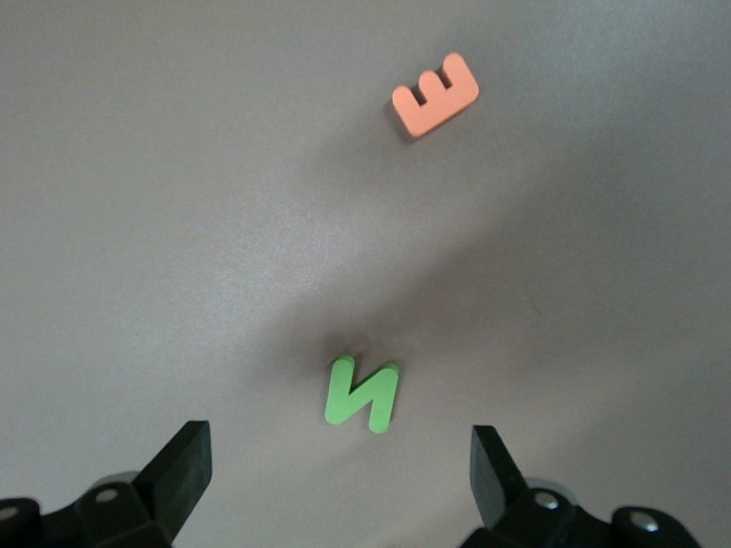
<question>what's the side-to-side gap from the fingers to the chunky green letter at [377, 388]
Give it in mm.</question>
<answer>14 millimetres to the right to line up with the chunky green letter at [377, 388].</answer>
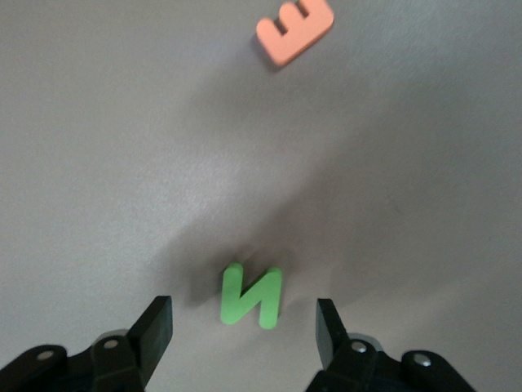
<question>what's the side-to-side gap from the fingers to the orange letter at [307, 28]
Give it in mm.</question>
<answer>30 millimetres to the right to line up with the orange letter at [307, 28].</answer>
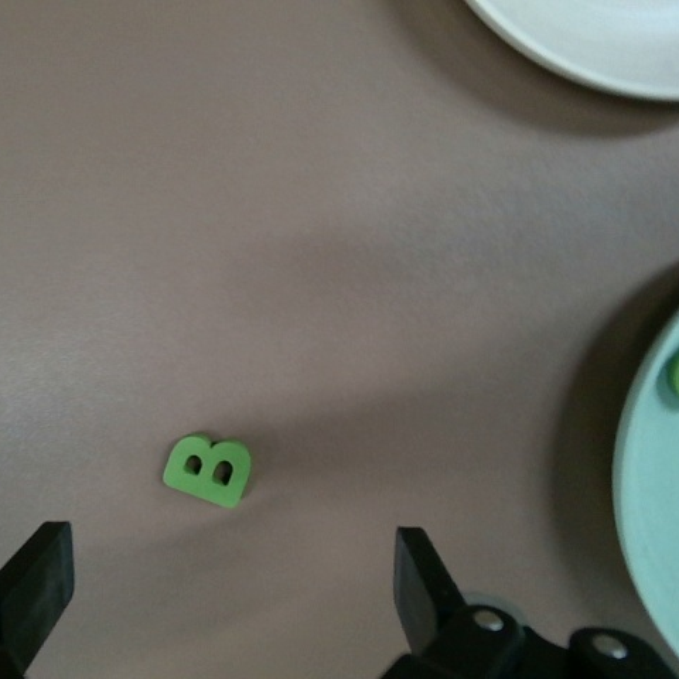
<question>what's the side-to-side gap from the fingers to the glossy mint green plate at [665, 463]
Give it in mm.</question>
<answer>168 millimetres to the right to line up with the glossy mint green plate at [665, 463].</answer>
